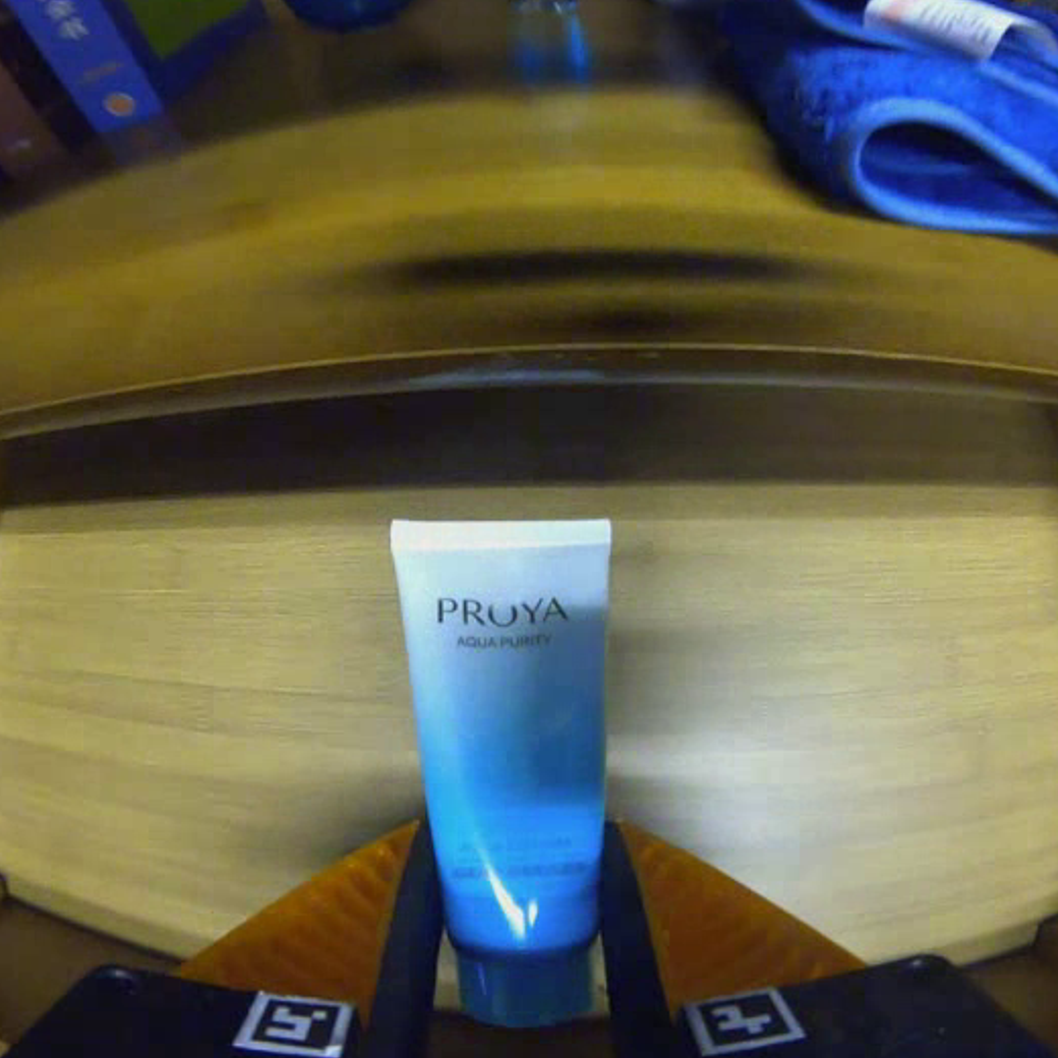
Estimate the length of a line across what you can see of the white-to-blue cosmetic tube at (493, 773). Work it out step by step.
Actual span: about 3.3 cm
Opposite edges: (422, 773), (605, 773)
Apparent span = 605 - 422 = 183 px
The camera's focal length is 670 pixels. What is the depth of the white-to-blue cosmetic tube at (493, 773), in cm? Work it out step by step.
Depth = focal length * actual span / apparent span = 670 * 3.3 / 183 = 12.1 cm
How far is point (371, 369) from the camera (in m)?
0.14
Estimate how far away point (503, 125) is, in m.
0.18
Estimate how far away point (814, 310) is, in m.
0.13
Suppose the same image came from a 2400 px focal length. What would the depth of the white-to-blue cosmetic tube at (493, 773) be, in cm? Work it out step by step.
Depth = focal length * actual span / apparent span = 2400 * 3.3 / 183 = 43.3 cm
